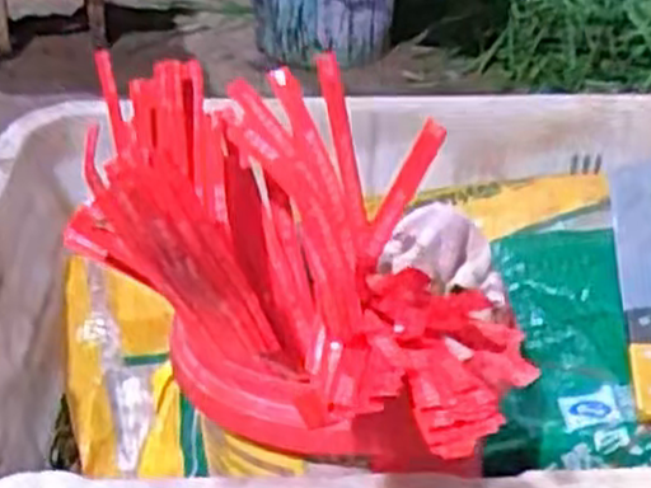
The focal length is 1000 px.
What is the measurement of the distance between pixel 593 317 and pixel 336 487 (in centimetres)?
29.0

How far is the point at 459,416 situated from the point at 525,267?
0.373m

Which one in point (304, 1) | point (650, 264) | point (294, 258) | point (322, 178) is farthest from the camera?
point (304, 1)

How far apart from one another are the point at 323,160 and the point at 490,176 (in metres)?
0.433

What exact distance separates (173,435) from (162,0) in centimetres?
128.6

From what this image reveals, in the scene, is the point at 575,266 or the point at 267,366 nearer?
the point at 267,366

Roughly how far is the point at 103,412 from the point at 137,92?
33.2 centimetres

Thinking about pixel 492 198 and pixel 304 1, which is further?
pixel 304 1

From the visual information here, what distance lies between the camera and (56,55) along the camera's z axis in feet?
5.479

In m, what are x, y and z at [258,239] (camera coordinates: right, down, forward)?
(-0.038, -0.003, 0.564)

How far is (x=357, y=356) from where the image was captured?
43.5 centimetres

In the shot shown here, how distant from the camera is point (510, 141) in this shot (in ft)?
2.963

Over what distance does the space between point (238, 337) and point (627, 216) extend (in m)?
0.384

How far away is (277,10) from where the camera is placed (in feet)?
5.561

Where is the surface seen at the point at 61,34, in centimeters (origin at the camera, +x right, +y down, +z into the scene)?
(-46.6, -36.9, 174.9)

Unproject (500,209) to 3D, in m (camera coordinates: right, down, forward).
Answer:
(0.146, -0.029, 0.840)

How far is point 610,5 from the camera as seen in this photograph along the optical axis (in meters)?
1.670

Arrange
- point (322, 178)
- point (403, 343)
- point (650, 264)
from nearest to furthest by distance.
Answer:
point (403, 343)
point (322, 178)
point (650, 264)

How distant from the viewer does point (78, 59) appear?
168.2cm

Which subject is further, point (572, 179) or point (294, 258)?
point (572, 179)

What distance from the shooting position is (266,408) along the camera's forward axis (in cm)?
52.9

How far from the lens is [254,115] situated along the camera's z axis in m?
0.531

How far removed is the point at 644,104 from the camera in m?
0.895
